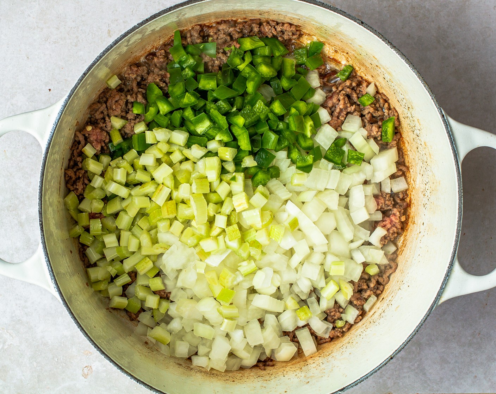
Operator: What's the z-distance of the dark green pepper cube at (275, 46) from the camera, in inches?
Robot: 13.2 inches
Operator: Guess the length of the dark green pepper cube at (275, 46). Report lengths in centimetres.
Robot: 1.8 centimetres
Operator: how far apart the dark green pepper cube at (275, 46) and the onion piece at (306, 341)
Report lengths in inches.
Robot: 7.7 inches
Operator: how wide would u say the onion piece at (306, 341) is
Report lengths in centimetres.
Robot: 0.9 centimetres
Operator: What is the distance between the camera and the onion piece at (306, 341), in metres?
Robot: 0.339 metres
